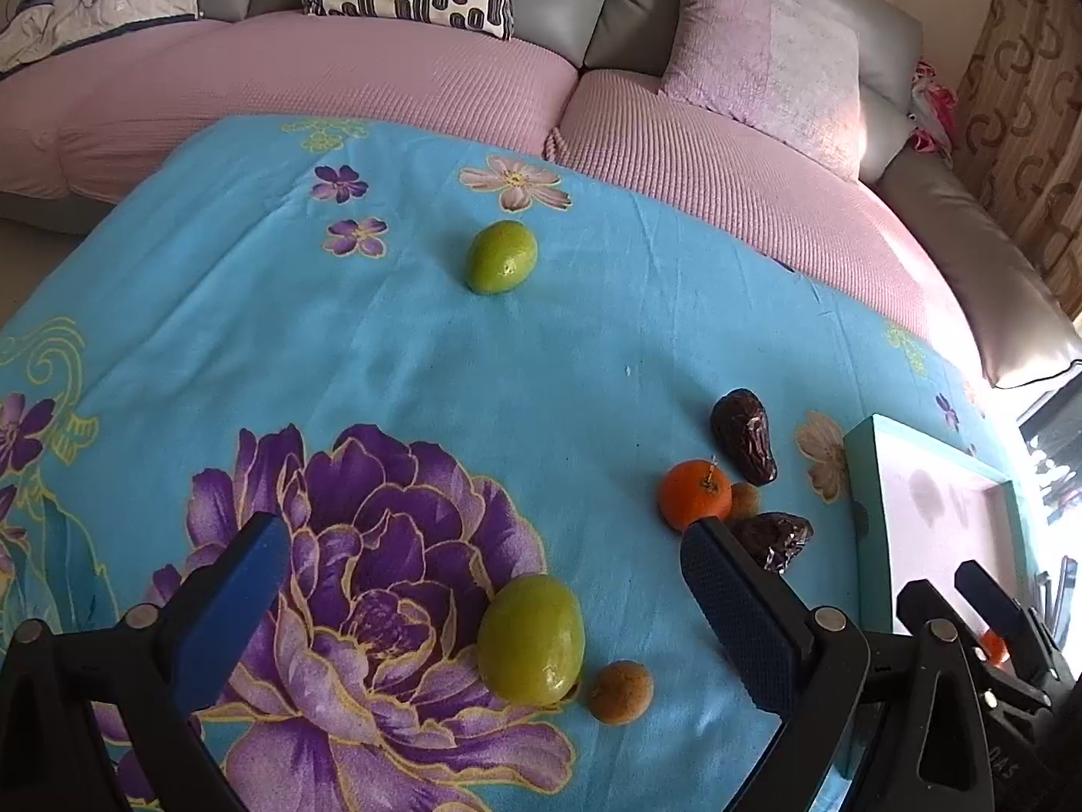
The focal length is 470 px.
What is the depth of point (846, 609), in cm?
18.4
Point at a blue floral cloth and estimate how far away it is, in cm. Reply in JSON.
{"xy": [266, 333], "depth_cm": 22.4}
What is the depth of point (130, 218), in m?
0.251
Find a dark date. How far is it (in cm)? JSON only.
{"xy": [740, 420], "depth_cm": 22.3}
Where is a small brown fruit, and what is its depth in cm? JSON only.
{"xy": [620, 694], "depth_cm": 14.0}
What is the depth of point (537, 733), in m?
0.144
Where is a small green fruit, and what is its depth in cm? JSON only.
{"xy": [505, 250], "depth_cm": 26.2}
